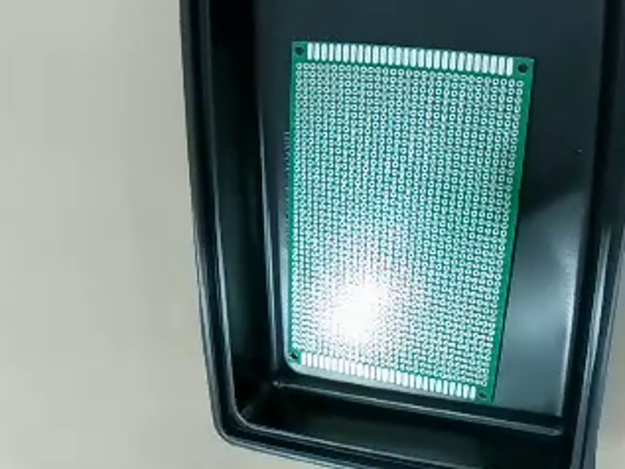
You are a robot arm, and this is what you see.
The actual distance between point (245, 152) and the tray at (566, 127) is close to 106 mm.
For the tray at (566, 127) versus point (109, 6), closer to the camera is the tray at (566, 127).
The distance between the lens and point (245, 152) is 241 mm.
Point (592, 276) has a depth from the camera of 197 mm.
